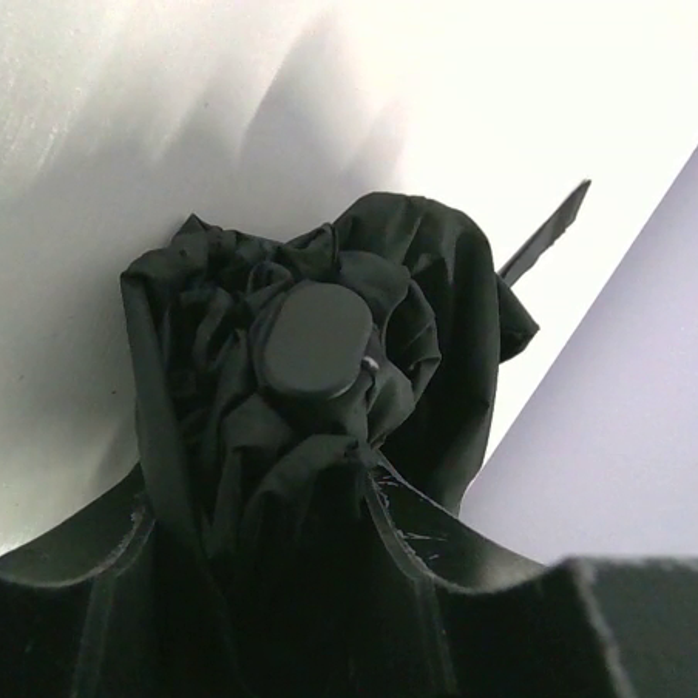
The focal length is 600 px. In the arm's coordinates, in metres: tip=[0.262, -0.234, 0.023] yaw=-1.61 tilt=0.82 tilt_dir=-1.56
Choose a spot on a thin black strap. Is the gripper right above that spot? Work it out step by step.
Thin black strap: pixel (552, 230)
Spot straight below the gripper: (192, 384)
Error right in the image: about 0.264 m
Error up in the image: about -0.086 m, after correcting for the viewing angle (in raw pixels, the point is above the landing spot)
Image right, in the arm's axes = (cos(yaw), sin(yaw)) = (cos(-1.61), sin(-1.61)) = (-0.039, -0.999)
Image up, in the arm's axes = (-sin(yaw), cos(yaw)) = (0.999, -0.039)
Move = error right * image right + error up * image up = 0.264 * (-0.039, -0.999) + (-0.086) * (0.999, -0.039) = (-0.096, -0.260) m
Goal = tip + move = (0.262, -0.234) + (-0.096, -0.260) = (0.166, -0.494) m
Distance to move = sqrt((-0.096)^2 + (-0.260)^2) = 0.277 m
Lined up (within 0.02 m)? 0.277 >= 0.02, so no
